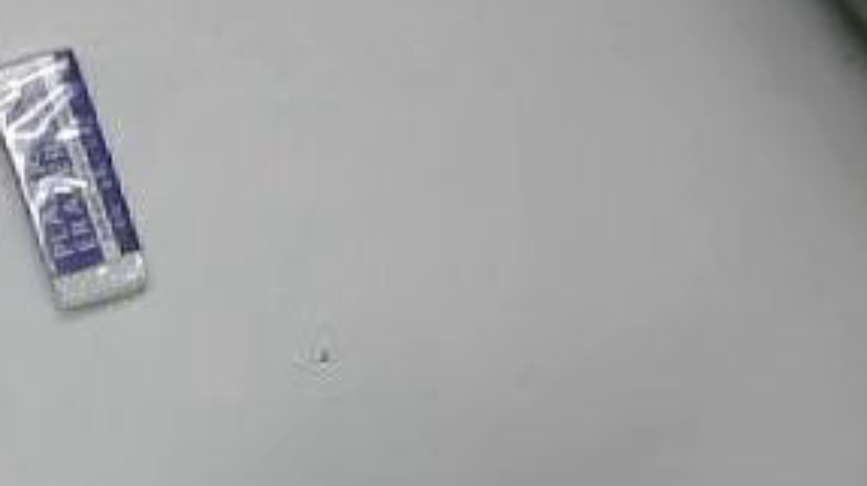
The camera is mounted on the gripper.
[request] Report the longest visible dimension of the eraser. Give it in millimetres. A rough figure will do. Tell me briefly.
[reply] Roughly 50mm.
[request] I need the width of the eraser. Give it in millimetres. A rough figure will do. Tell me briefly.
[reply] Around 19mm, I'd say.
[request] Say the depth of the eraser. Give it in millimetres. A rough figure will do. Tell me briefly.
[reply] The camera is 291mm from the eraser.
